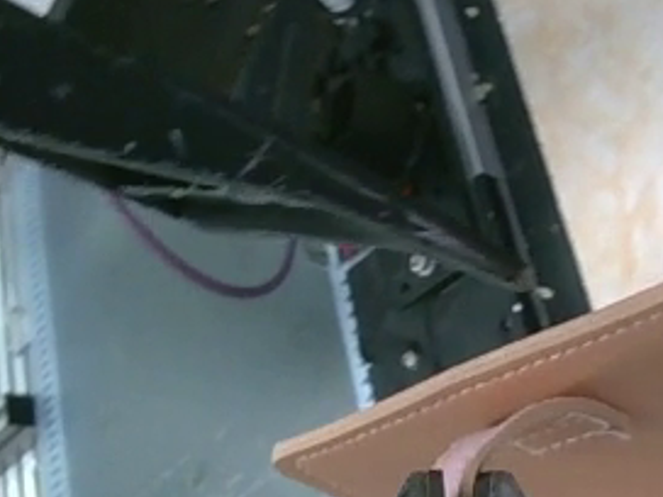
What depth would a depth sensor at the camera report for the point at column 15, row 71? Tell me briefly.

That's 16.3 centimetres.

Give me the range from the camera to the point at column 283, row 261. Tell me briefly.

Roughly 69.5 centimetres from the viewpoint.

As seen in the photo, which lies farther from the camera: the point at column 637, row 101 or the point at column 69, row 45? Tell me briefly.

My answer is the point at column 637, row 101.

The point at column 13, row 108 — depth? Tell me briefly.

16.4 centimetres from the camera.

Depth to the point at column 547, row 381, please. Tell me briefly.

Somewhere near 16.3 centimetres.

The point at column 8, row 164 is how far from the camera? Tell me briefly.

I'd estimate 106.2 centimetres.

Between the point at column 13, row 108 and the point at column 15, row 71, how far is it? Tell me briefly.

Close to 0.5 centimetres.

